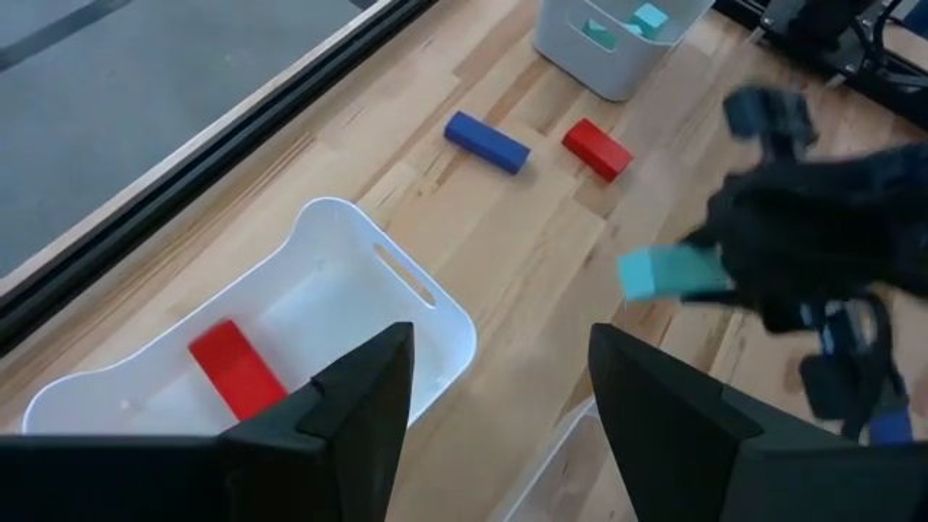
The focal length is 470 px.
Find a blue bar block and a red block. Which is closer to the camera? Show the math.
Blue bar block: at (485, 142), depth: about 41.7 cm
Red block: at (250, 389), depth: about 28.8 cm
Comparison: 28.8 < 41.7
Closer to the camera: red block
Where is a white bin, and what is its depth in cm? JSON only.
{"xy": [611, 70], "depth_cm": 45.6}
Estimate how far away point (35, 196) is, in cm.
121.3
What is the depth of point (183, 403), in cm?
30.0
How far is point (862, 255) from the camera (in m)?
0.197
